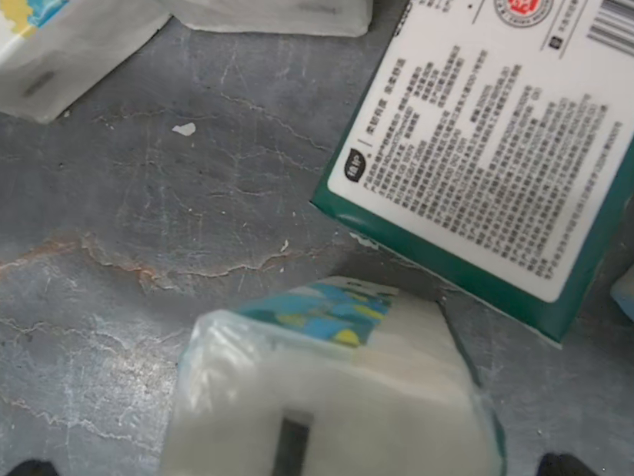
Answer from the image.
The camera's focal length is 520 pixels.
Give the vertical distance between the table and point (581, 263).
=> Its height is 5.8 cm.
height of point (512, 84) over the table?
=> It's 6.1 cm up.
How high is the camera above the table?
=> The camera is at 22.8 cm.
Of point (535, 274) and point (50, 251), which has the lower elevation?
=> It's point (50, 251).
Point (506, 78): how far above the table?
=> It's 6.1 cm up.
